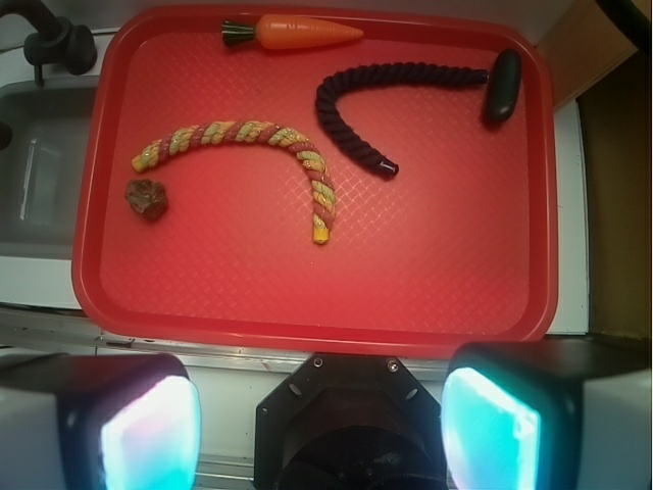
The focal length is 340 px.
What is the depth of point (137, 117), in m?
0.309
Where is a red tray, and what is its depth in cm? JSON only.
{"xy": [306, 296], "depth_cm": 28.7}
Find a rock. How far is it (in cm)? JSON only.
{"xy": [146, 198], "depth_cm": 27.1}
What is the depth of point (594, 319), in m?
0.286
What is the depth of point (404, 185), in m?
0.293
